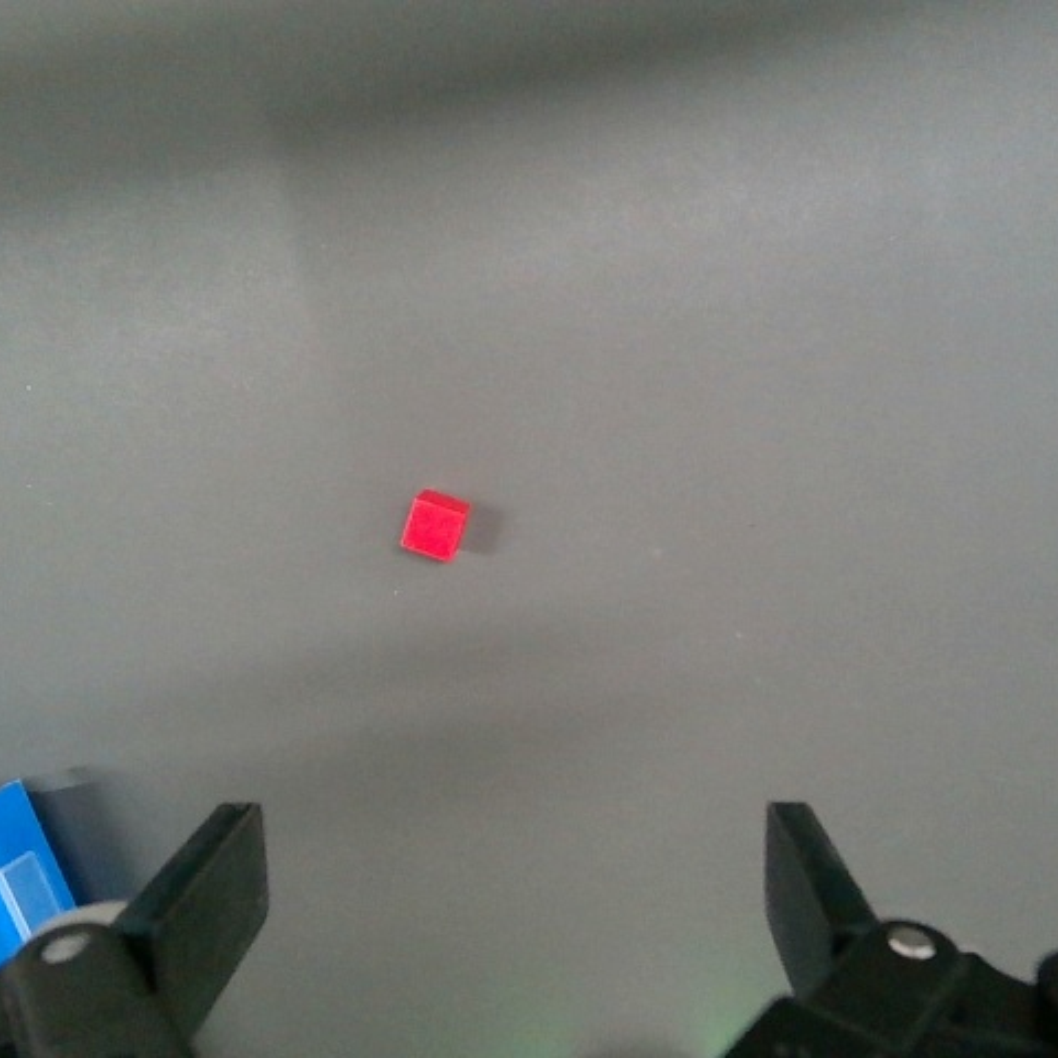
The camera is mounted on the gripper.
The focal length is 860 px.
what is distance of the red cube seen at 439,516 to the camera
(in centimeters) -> 58.6 centimeters.
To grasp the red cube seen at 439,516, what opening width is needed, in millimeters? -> 39 millimeters.
